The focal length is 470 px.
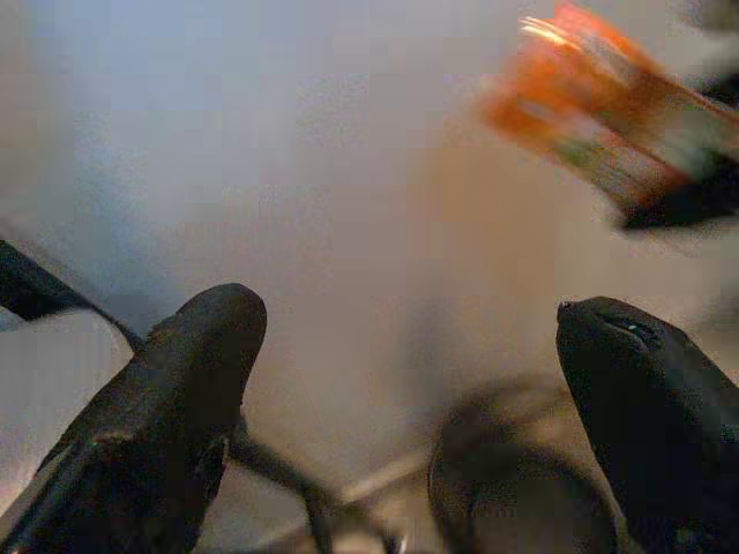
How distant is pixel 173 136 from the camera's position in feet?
0.807

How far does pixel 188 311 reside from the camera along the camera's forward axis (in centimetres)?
8.3

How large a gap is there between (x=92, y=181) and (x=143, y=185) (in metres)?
0.024

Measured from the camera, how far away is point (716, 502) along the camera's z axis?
0.059m

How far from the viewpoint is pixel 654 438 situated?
0.069 metres

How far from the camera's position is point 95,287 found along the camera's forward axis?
0.284 meters

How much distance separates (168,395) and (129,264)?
9.93 inches

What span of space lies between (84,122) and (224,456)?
0.687 feet

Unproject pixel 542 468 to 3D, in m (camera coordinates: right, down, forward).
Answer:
(0.286, 0.325, 0.801)

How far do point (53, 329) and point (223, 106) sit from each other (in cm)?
14.1

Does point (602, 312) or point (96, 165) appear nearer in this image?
point (602, 312)

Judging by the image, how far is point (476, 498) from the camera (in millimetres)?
794

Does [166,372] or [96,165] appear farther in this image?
[96,165]

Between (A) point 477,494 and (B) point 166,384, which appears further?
(A) point 477,494

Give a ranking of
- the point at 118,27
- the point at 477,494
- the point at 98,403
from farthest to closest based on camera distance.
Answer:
1. the point at 477,494
2. the point at 118,27
3. the point at 98,403

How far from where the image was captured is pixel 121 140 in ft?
0.775

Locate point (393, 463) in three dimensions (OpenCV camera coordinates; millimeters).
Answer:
(31, 296, 747)

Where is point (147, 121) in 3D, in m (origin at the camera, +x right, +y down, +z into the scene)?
(-0.113, -0.077, 0.235)

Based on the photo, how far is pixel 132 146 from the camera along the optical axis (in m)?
0.240

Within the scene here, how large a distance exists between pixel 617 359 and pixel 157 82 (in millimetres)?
232

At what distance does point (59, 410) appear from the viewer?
0.657 ft

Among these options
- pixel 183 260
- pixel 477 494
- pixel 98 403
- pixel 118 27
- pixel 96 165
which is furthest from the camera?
pixel 477 494

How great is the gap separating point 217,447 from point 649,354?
0.069 metres
